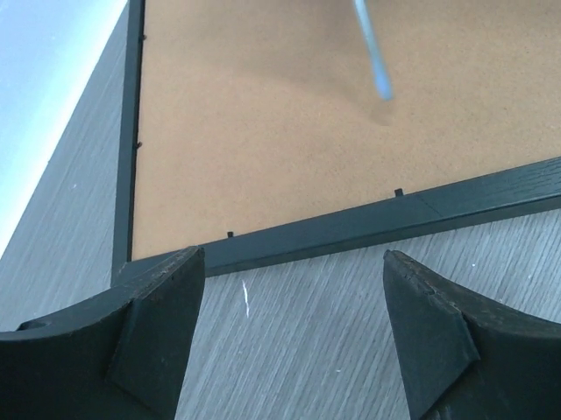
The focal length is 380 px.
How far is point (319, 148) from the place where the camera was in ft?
0.780

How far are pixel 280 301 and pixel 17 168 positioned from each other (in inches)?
14.98

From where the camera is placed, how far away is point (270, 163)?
0.256 meters

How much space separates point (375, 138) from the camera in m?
0.220

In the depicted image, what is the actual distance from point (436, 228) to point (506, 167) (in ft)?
0.149

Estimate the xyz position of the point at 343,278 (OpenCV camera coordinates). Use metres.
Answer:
(0.038, 0.042, 0.228)

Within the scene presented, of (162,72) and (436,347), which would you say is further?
(162,72)

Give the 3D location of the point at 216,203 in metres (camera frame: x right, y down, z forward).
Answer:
(-0.045, -0.005, 0.272)

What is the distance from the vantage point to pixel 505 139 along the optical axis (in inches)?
7.16

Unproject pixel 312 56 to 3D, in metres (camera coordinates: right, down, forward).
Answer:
(0.022, -0.106, 0.260)

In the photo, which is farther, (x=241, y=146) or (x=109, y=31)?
(x=109, y=31)

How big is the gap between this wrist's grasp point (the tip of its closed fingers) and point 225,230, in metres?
0.119

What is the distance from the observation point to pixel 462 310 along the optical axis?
8.2 centimetres

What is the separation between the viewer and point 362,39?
9.53 inches

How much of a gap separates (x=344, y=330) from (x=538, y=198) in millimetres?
123

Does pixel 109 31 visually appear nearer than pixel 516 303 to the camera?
No

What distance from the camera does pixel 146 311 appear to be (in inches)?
3.72

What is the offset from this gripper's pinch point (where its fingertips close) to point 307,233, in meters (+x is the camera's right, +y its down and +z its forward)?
(0.011, -0.005, 0.076)

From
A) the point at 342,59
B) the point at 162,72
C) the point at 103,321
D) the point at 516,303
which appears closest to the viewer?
the point at 103,321

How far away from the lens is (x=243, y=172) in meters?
0.266

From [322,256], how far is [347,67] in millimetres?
123

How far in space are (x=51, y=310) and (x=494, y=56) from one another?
0.421 metres

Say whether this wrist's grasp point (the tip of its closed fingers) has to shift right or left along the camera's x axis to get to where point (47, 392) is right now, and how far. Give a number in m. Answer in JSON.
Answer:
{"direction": "left", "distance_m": 0.041}

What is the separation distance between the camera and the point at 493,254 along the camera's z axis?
0.620 feet

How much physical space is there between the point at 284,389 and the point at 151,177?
19.5 cm

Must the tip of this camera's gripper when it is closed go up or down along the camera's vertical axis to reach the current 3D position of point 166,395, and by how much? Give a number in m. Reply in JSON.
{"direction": "down", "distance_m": 0.034}

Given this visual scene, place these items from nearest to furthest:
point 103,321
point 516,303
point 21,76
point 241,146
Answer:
point 103,321
point 516,303
point 241,146
point 21,76
